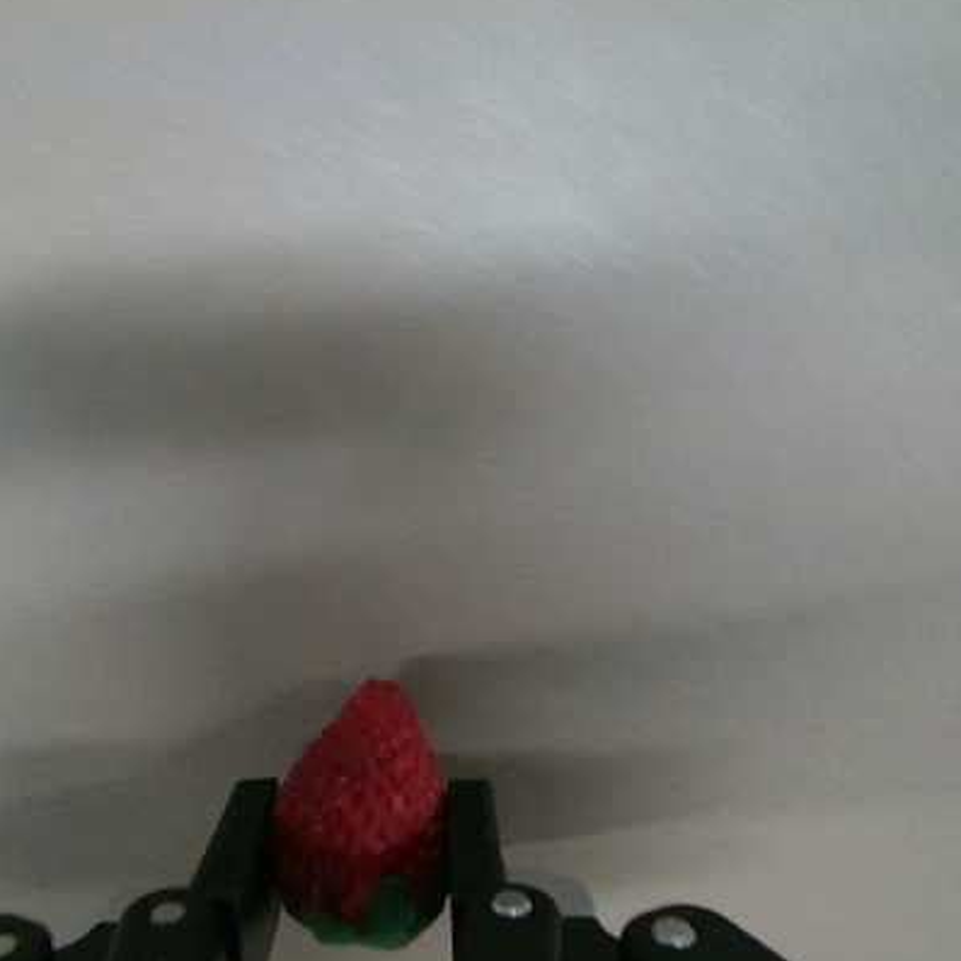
<question>How broad is the strawberry located at column 361, row 800? Use a full sentence.</question>
<answer>To fit around the strawberry located at column 361, row 800, the fingers should spread 1.0 inches.</answer>
<question>I need the length of the strawberry located at column 361, row 800. Use a full sentence.</question>
<answer>The object referred to as the strawberry located at column 361, row 800 is roughly 1.5 inches long.</answer>
